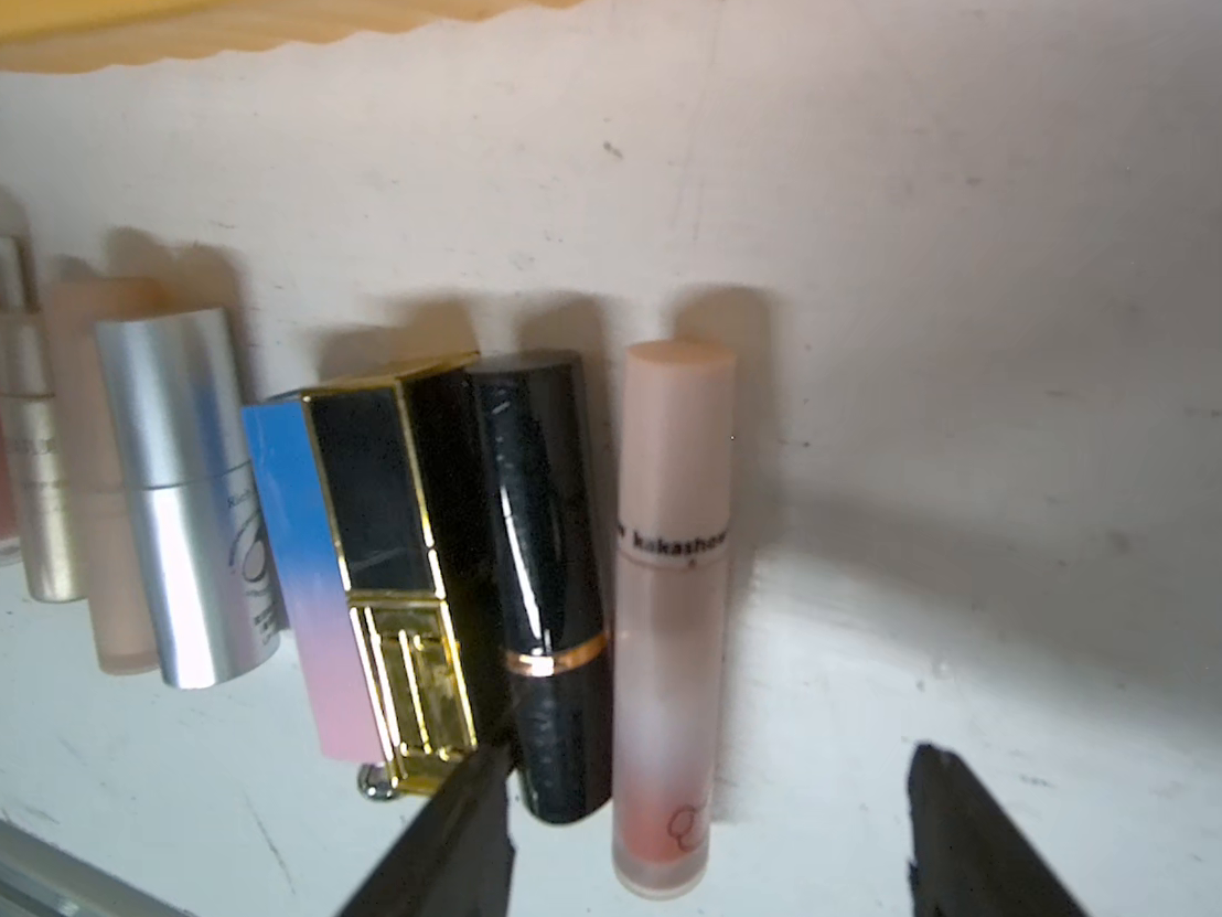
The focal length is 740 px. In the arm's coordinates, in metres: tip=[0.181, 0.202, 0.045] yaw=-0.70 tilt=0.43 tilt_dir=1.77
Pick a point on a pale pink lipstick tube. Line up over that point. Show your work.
Pale pink lipstick tube: at (671, 481)
Going straight down, the gripper lands at: (776, 626)
Offset right in the image: about -0.013 m
Offset up in the image: about 0.030 m
Image right, in the arm's axes = (cos(yaw), sin(yaw)) = (cos(-0.70), sin(-0.70)) = (0.765, -0.644)
Image up, in the arm's axes = (-sin(yaw), cos(yaw)) = (0.644, 0.765)
Move = offset right * image right + offset up * image up = -0.013 * (0.765, -0.644) + 0.030 * (0.644, 0.765) = (0.009, 0.031) m
New position = tip + move = (0.181, 0.202) + (0.009, 0.031) = (0.190, 0.233) m
Distance to move = sqrt(0.009^2 + 0.031^2) = 0.032 m
Already lined up (within 0.02 m)? 0.032 >= 0.02, so no
